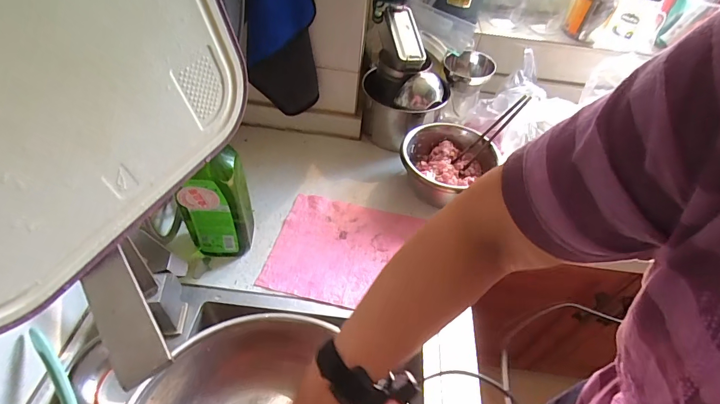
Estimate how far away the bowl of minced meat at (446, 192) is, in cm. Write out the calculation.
Endpoints: (420, 199), (492, 144)
Physical size ≈ 18.6 cm
Size in pixels = √((492 - 420)² + (199 - 144)²) = 91 px
Focal length ≈ 380 px
Depth = focal length × physical size / size in pixels = 380 × 18.6 / 91 = 77.7 cm
